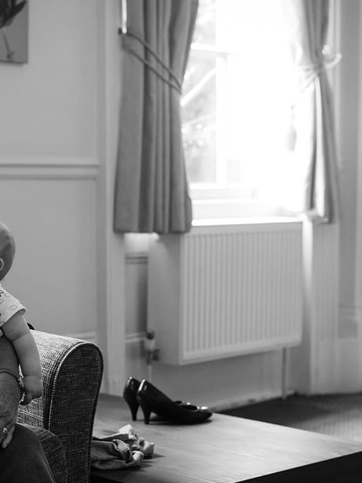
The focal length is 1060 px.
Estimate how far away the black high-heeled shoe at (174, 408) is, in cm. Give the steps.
Edges: (138, 386), (210, 419)
True span across the line of sight ≈ 22.8 cm
Span in pixels = √((210 - 138)² + (419 - 386)²) = 79 px
Depth = focal length × true span / span in pixels = 1060 × 22.8 / 79 = 305.9 cm
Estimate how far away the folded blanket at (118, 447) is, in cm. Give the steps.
Edges: (90, 465), (153, 443)
True span across the line of sight ≈ 16.2 cm
Span in pixels = √((153 - 90)² + (465 - 443)²) = 67 px
Depth = focal length × true span / span in pixels = 1060 × 16.2 / 67 = 256.3 cm
